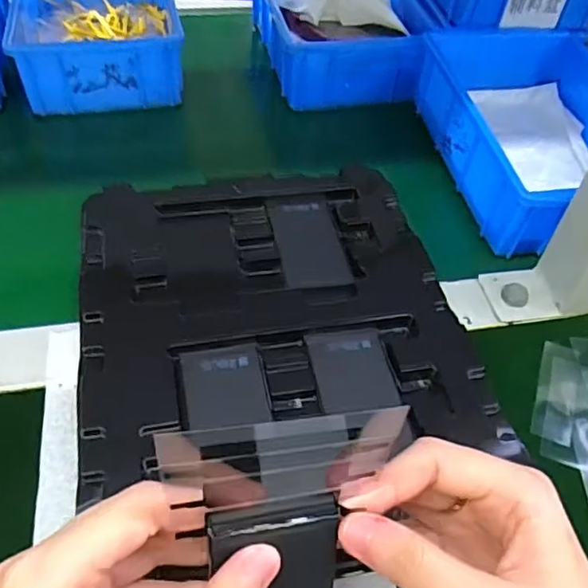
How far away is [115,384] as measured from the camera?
1.068ft

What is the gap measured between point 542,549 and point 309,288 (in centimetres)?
21.4

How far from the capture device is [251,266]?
0.395m

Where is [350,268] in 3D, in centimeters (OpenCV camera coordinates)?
(3.6, -1.6, 38.8)

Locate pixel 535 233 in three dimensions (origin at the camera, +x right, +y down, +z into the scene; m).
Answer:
(0.158, -0.039, 0.392)

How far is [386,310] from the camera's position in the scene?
36.6 centimetres

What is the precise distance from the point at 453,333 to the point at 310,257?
10.5 centimetres

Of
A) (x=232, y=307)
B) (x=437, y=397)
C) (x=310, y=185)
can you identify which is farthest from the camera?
(x=310, y=185)

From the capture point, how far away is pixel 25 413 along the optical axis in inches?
12.63

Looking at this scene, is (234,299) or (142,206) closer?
(234,299)

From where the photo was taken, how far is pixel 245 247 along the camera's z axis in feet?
1.332

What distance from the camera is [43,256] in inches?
22.60

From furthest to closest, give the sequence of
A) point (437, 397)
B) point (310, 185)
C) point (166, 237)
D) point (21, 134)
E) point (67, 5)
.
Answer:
point (67, 5) → point (21, 134) → point (310, 185) → point (166, 237) → point (437, 397)

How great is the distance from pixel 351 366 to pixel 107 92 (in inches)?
12.69

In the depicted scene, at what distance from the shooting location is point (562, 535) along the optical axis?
202 millimetres

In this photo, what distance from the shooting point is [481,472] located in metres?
0.211

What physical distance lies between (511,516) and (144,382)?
0.198 meters

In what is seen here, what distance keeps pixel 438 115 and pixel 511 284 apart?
0.166 m

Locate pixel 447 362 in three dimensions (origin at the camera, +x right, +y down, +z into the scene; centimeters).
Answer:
(8.8, 3.9, 34.2)

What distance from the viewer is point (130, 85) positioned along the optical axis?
497 mm

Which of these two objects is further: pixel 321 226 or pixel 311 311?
pixel 321 226

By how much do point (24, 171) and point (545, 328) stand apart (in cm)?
45.3

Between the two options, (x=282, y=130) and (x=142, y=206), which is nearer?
(x=142, y=206)
